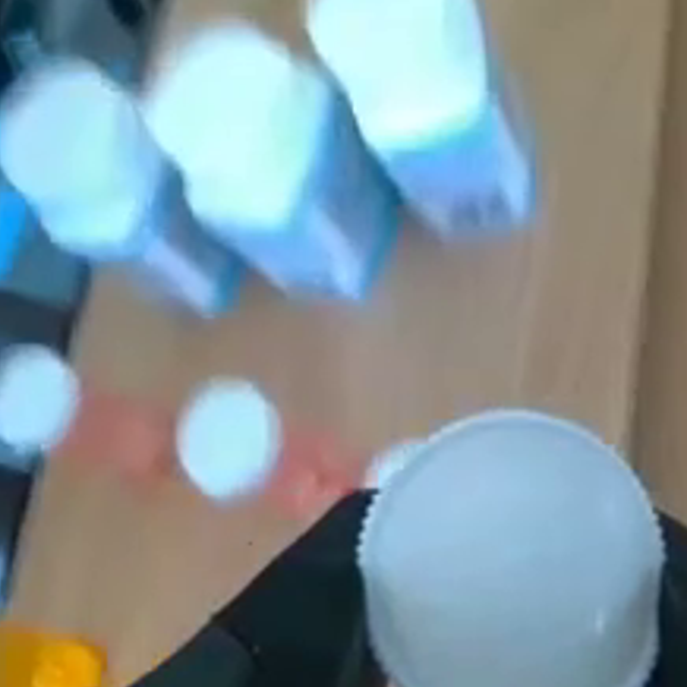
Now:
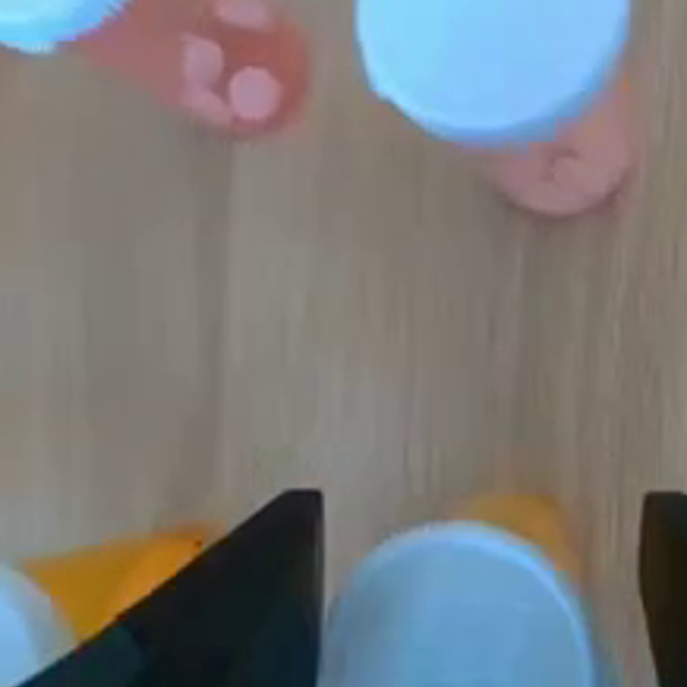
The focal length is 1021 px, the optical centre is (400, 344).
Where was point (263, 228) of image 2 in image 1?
hidden
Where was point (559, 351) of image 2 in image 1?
hidden
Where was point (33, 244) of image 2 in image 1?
[196, 576]
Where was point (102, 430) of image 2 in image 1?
out of view
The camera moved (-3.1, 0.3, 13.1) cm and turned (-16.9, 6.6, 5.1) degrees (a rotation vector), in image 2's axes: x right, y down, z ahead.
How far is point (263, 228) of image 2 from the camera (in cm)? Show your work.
In image 1: hidden, so can't triangulate
Depth: about 16.5 cm
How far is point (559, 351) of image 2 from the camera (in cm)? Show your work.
In image 1: hidden, so can't triangulate
Depth: about 15.2 cm
